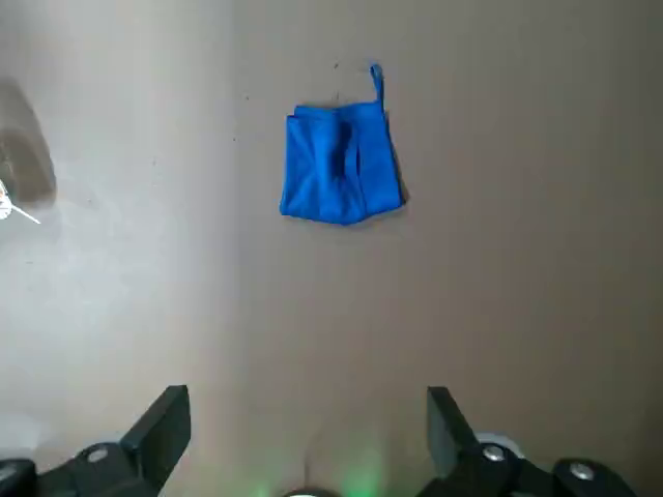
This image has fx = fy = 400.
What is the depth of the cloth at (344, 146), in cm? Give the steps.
Real size ≈ 13.8 cm
Edges: (286, 156), (389, 140)
Size in pixels = √((389 − 286)² + (156 − 140)²) = 104 px
Depth = focal length × real size ÷ size in pixels = 400 × 13.8 ÷ 104 = 53.1 cm
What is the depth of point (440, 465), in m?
0.12
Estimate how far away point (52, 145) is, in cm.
53.4
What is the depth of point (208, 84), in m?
0.52
